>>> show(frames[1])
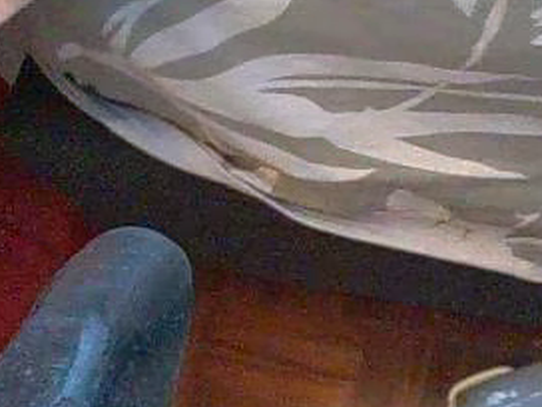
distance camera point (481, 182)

About 36.3 centimetres

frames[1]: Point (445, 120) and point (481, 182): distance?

About 4.8 centimetres

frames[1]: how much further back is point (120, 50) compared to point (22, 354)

About 29.3 centimetres

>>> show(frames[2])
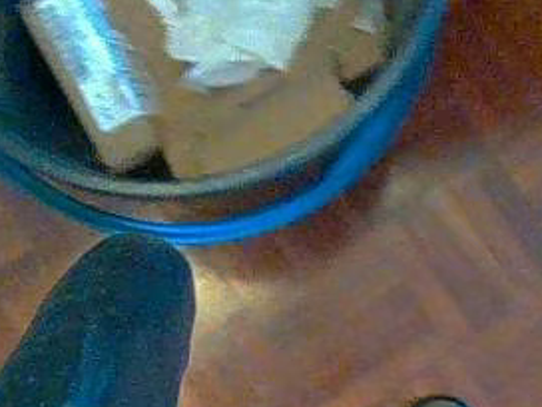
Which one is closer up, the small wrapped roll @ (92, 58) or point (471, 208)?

The small wrapped roll @ (92, 58)

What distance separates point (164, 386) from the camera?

About 8.7 centimetres

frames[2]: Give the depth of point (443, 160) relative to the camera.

About 67.2 centimetres

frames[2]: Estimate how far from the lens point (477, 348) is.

About 64.2 centimetres

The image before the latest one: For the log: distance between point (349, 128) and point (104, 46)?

About 11.4 centimetres

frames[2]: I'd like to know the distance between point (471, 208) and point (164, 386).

About 60.4 centimetres

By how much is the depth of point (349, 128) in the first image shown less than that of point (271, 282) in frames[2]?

31.2 centimetres

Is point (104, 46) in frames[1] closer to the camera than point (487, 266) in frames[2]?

Yes

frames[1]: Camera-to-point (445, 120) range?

About 33.0 centimetres

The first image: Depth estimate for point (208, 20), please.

About 32.4 centimetres

